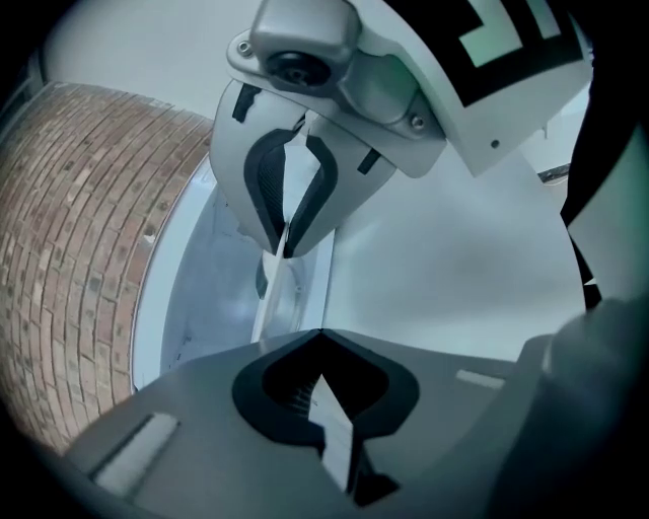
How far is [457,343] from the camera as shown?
10.2cm

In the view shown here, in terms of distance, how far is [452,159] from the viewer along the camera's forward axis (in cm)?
14.8

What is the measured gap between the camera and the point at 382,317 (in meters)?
0.17

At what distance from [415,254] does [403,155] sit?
12.1 centimetres

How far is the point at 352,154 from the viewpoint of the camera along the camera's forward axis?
0.259 ft

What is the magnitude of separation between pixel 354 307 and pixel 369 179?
0.543 feet

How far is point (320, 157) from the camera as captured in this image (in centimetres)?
8.4

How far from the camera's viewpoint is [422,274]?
0.15 metres

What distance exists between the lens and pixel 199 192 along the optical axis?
144 mm

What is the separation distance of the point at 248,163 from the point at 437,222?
19.2 centimetres

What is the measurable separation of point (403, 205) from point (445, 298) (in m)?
0.13

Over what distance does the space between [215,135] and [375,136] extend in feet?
0.31

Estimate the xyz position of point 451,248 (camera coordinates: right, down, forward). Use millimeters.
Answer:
(133, -11, 133)

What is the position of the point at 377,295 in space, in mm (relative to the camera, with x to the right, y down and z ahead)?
(67, 46, 185)

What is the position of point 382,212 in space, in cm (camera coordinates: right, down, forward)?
(8.8, -7.1, 21.9)

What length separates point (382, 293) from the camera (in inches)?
7.14

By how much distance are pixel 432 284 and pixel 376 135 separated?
14.5 centimetres

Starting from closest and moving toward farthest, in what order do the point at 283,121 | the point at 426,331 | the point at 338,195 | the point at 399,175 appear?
the point at 283,121 → the point at 338,195 → the point at 426,331 → the point at 399,175

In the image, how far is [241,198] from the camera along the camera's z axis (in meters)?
0.10

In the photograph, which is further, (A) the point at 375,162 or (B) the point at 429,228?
(B) the point at 429,228

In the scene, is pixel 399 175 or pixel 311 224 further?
pixel 399 175

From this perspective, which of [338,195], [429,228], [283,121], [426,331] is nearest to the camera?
[283,121]

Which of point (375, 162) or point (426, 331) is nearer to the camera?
point (375, 162)
